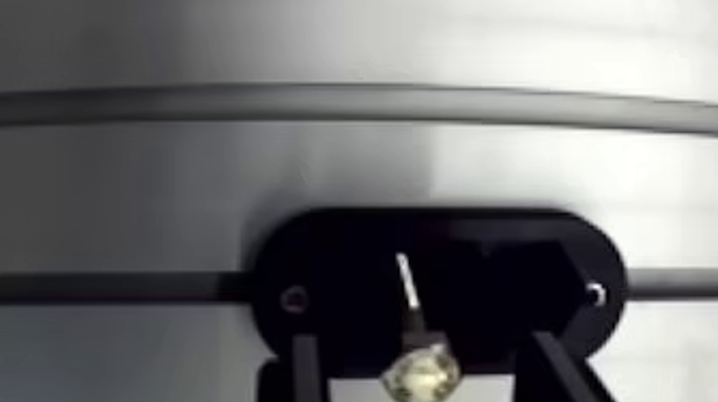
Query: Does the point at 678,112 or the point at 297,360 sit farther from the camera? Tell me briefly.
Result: The point at 678,112.
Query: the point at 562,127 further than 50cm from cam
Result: No
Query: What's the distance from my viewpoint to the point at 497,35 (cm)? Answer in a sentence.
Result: It's roughly 21.4cm from the lens.
